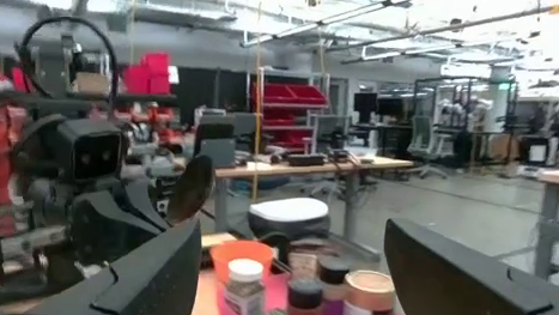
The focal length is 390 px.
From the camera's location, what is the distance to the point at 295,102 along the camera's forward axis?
200.62 inches

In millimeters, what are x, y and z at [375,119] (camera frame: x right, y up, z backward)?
(1404, 563, -5826)

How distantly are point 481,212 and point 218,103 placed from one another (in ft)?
11.158

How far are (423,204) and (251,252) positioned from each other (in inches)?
173.99

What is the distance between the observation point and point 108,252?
0.299 m

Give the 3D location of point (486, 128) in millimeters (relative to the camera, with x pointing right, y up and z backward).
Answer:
(2981, 411, -5760)

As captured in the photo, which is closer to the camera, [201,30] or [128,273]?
[128,273]

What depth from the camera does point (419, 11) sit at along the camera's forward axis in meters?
5.402

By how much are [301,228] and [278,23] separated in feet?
13.292

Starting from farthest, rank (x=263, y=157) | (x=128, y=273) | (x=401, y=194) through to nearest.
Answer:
(x=401, y=194), (x=263, y=157), (x=128, y=273)

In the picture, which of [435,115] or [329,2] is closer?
[329,2]

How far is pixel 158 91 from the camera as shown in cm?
228.2

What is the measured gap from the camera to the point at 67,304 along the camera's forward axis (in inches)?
2.26

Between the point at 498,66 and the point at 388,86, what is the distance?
149.6 cm

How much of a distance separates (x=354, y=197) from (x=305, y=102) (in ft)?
6.892

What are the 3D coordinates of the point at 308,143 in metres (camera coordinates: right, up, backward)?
(0.338, 0.171, -4.714)

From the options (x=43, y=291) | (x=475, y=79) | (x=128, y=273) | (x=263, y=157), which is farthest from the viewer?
(x=475, y=79)

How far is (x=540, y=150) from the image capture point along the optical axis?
5566 millimetres

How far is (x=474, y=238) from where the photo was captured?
358.8 cm

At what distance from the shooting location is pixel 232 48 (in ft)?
17.646

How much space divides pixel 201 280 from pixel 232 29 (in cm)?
506.8

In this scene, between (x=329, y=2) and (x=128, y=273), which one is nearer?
(x=128, y=273)

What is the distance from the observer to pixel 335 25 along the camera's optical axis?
559.9 cm
